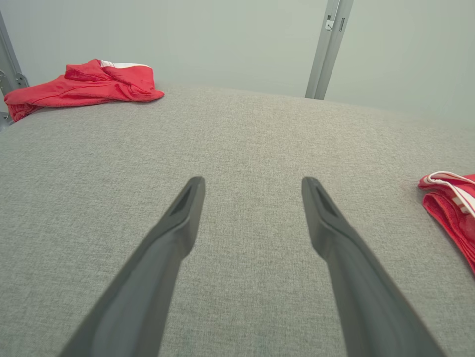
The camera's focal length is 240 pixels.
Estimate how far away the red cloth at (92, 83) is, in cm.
37.5
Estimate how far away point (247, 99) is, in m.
0.43
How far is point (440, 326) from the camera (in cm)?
17.4
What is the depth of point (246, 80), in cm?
79.3
